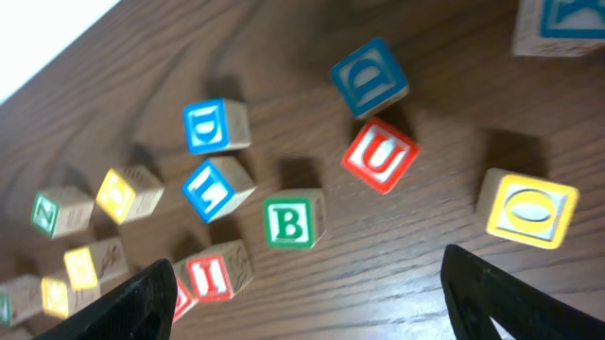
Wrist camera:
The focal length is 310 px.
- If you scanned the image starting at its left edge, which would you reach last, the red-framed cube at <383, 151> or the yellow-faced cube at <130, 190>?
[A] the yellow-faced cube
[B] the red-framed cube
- B
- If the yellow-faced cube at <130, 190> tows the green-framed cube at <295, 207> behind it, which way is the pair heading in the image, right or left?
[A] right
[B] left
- B
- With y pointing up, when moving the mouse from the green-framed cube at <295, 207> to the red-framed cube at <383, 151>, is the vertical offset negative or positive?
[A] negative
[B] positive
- B
